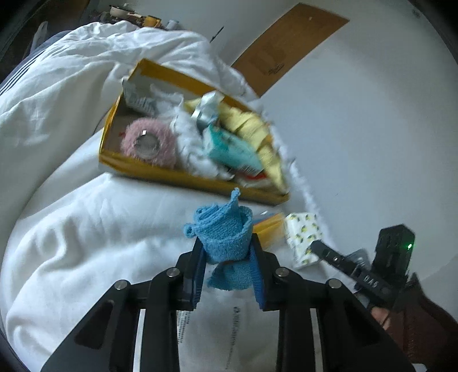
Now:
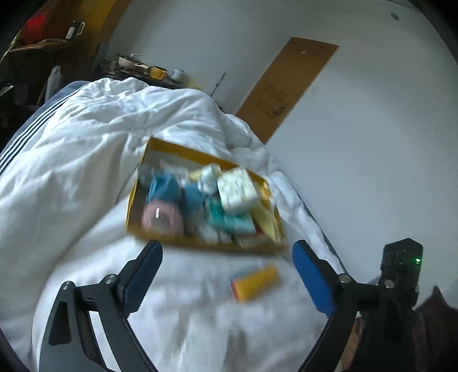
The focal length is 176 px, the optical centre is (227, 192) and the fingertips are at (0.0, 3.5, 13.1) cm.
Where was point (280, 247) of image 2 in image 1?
[283, 195]
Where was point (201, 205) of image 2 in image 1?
[198, 134]
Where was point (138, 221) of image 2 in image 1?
[116, 146]
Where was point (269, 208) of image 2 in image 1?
[273, 152]
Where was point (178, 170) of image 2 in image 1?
[171, 96]
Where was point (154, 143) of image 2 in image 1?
[145, 65]
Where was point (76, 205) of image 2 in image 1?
[43, 137]
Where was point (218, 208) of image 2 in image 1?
[220, 137]
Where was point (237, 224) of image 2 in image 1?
[243, 158]
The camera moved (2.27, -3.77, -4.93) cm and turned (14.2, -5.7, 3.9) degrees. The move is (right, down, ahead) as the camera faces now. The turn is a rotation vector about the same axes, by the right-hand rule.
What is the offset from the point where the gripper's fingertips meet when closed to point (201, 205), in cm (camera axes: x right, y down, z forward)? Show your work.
In image 1: (198, 134)
Lens distortion: too large to triangulate
Estimated depth ≈ 24.1 cm
Right of the camera = (x − centre x) × depth / focal length = (201 − 227) × 24.1 / 176 = -3.6 cm
Down from the camera = (y − centre y) × depth / focal length = (205 − 192) × 24.1 / 176 = 1.8 cm
Offset = (right, down, depth) − fingertips = (-3.6, 1.8, 24.1) − (0.0, 3.5, 13.1) = (-3.6, -1.7, 11.0) cm
Between the fingers? no
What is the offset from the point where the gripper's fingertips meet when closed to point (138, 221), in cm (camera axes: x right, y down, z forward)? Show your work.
In image 1: (116, 146)
Lens distortion: too large to triangulate
Estimated depth ≈ 20.2 cm
Right of the camera ≈ -11.4 cm
Down from the camera ≈ 3.8 cm
Offset = (right, down, depth) − fingertips = (-11.4, 3.8, 20.2) − (0.0, 3.5, 13.1) = (-11.4, 0.3, 7.1) cm
Between the fingers? no
